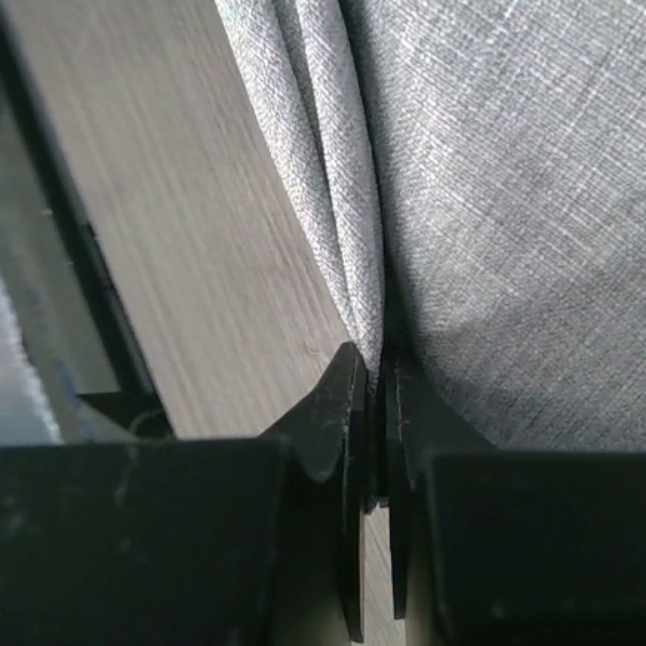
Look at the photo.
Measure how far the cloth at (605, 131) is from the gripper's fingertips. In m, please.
0.08

